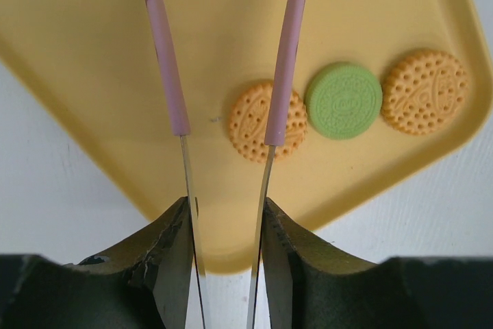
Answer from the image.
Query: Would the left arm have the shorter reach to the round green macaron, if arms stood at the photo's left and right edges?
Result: no
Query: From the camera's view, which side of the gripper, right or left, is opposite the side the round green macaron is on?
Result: left
